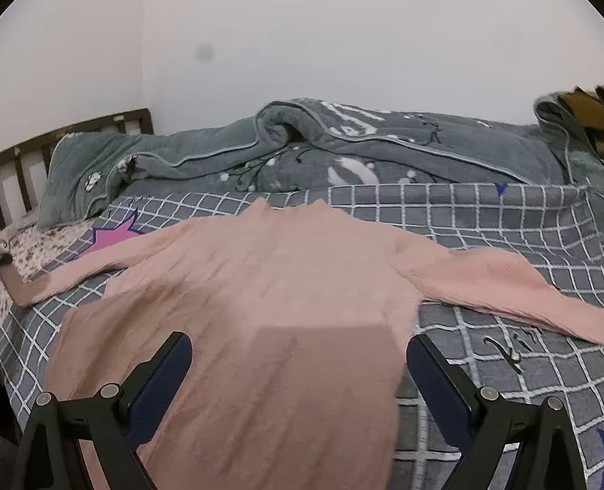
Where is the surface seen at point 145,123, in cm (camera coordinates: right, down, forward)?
(-75.2, -60.5, 105.3)

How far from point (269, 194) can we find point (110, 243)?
0.330 m

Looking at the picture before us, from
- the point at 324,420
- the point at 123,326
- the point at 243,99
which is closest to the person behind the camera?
the point at 324,420

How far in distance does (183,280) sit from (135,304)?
0.064 meters

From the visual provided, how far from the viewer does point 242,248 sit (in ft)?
1.160

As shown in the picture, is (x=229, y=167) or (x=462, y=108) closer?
(x=229, y=167)

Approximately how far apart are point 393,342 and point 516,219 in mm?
340

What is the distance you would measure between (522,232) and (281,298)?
1.320 ft

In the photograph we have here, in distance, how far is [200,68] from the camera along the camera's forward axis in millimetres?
877

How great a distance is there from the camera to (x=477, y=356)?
0.524 ft

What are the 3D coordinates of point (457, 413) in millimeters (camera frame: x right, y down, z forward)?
(48, 51, 60)

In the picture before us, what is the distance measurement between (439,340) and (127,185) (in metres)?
0.762

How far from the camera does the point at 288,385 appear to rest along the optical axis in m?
0.155

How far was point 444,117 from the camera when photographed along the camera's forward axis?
0.594 m

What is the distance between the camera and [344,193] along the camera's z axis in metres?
0.462

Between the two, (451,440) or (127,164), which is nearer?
(451,440)

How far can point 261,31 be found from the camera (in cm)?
73.7

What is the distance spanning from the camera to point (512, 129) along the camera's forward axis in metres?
0.518

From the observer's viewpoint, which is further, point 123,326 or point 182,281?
point 182,281

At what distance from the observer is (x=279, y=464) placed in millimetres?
109

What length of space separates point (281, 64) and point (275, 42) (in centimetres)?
9.5

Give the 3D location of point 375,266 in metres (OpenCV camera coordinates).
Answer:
(0.082, 0.023, 0.294)

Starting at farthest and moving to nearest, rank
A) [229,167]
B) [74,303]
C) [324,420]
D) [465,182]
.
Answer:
[229,167] → [465,182] → [74,303] → [324,420]
